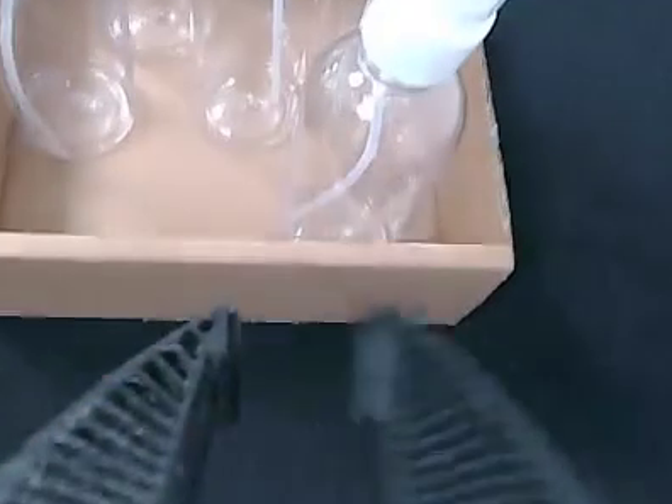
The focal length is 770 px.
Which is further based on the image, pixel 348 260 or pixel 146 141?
pixel 146 141

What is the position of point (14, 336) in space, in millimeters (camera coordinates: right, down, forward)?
(-97, 26, 232)

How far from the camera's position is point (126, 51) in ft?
0.892

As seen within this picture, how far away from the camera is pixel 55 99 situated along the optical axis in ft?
0.826

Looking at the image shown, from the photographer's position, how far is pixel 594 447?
25.1 cm

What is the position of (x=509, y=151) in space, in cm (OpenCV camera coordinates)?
(6.5, -3.7, 28.7)

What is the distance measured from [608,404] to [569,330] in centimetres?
2.6

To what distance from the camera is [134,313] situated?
0.775 feet

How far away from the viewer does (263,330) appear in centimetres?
24.7

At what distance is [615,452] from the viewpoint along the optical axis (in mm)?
252

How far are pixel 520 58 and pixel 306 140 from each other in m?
0.096

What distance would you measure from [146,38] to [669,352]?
0.213 m

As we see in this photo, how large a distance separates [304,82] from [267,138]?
0.024 m

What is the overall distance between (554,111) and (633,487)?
0.135 meters

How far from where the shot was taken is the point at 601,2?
319 mm

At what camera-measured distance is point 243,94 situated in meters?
0.273

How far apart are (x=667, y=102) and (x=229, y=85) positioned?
0.561 feet

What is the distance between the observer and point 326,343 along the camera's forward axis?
0.248 m

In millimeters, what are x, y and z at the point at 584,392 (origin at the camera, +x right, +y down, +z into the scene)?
(80, 45, 258)

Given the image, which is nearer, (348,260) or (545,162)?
(348,260)
